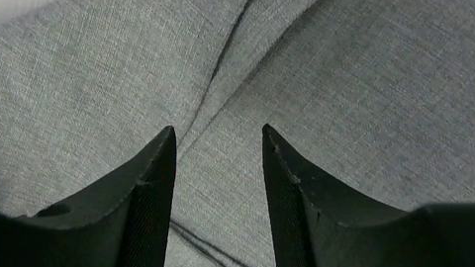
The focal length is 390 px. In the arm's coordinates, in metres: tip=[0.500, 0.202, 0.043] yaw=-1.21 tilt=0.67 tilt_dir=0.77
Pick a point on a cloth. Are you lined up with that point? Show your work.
Cloth: at (386, 48)
Spot straight below the gripper: (237, 107)
Gap right in the image ≈ 0.060 m
Gap up in the image ≈ 0.031 m
Image right, in the arm's axes = (cos(yaw), sin(yaw)) = (cos(-1.21), sin(-1.21)) = (0.353, -0.936)
Image up, in the arm's axes = (-sin(yaw), cos(yaw)) = (0.936, 0.353)
Move = gap right × image right + gap up × image up = 0.060 × (0.353, -0.936) + 0.031 × (0.936, 0.353) = (0.050, -0.045) m
Goal = tip + move = (0.500, 0.202) + (0.050, -0.045) = (0.550, 0.157) m
Distance to move = √(0.050² + (-0.045)²) = 0.067 m
Lined up (within 0.02 m)? 0.067 ≥ 0.02, so no
